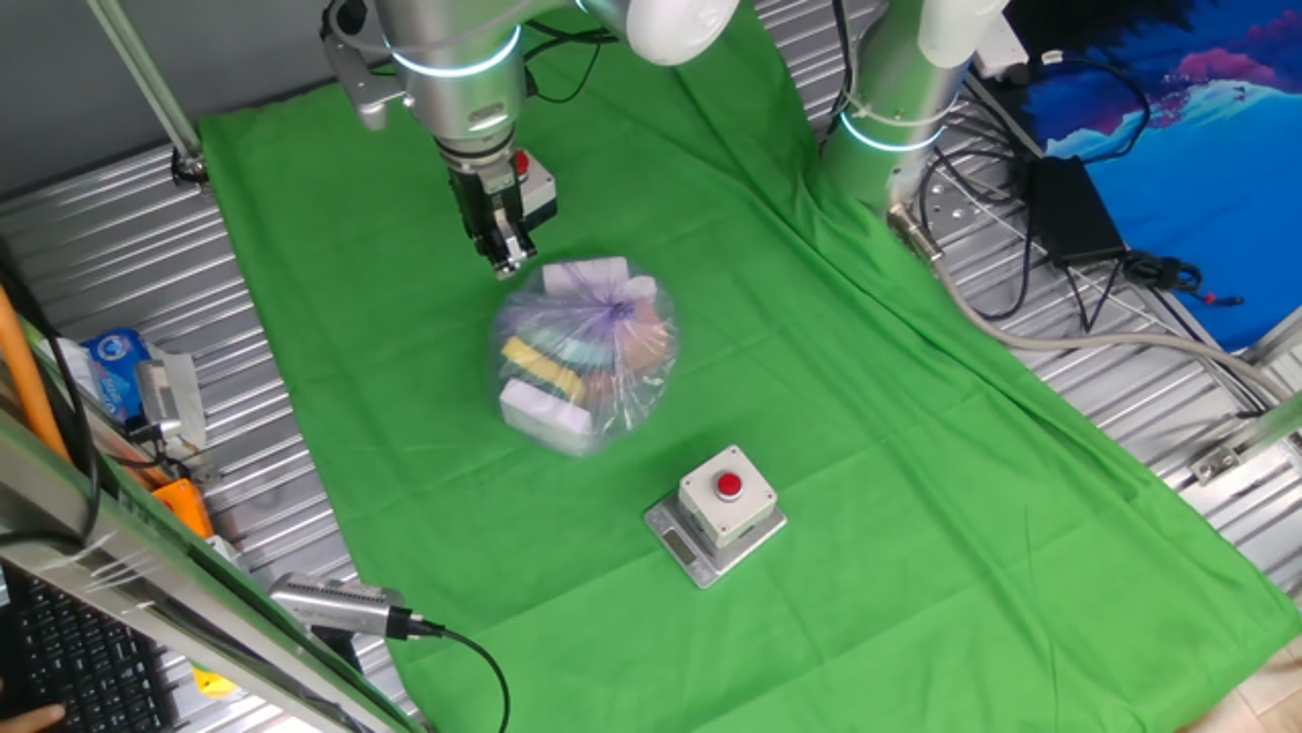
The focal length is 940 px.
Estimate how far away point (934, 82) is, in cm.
98.7
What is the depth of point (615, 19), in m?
0.638
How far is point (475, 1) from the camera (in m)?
0.630
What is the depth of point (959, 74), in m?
0.996
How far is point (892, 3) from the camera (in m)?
0.940
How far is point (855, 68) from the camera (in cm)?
104.0
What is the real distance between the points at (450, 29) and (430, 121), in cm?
10.4
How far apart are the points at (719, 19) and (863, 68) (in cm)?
42.4
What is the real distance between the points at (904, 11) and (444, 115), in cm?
48.6
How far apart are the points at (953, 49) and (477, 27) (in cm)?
52.6
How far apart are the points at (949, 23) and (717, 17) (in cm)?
36.2
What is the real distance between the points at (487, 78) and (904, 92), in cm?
50.4
